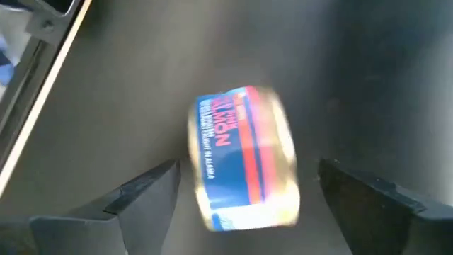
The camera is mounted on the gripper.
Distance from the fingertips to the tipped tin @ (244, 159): 1.7 centimetres.
